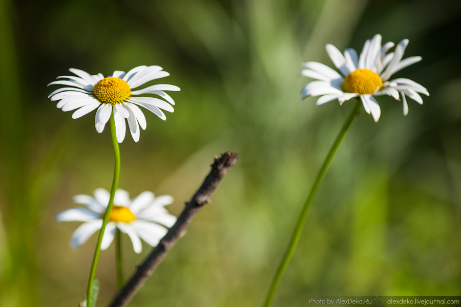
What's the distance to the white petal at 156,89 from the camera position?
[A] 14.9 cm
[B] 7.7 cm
A
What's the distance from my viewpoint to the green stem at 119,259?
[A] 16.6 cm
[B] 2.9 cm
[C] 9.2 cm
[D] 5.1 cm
A
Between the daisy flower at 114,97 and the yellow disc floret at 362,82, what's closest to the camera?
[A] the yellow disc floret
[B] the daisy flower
B
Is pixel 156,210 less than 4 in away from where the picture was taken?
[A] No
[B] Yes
A
